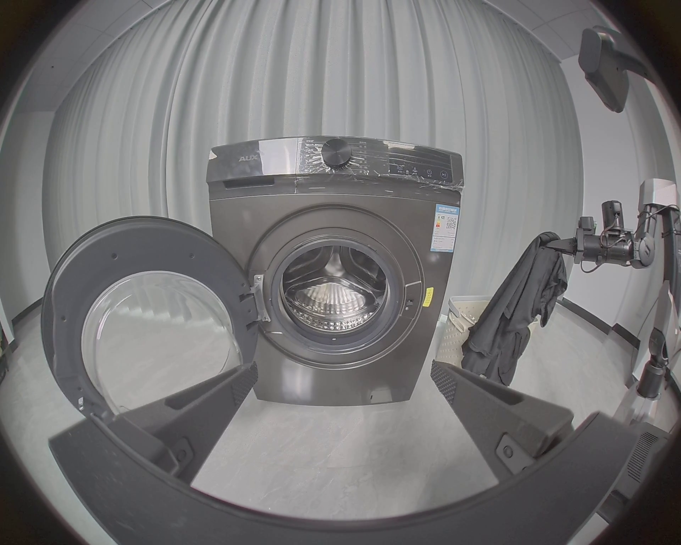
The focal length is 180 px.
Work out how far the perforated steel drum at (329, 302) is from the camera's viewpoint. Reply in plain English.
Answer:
The estimated depth of the perforated steel drum at (329, 302) from the camera is 763 millimeters.
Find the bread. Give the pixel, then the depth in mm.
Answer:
I can't see the bread here.
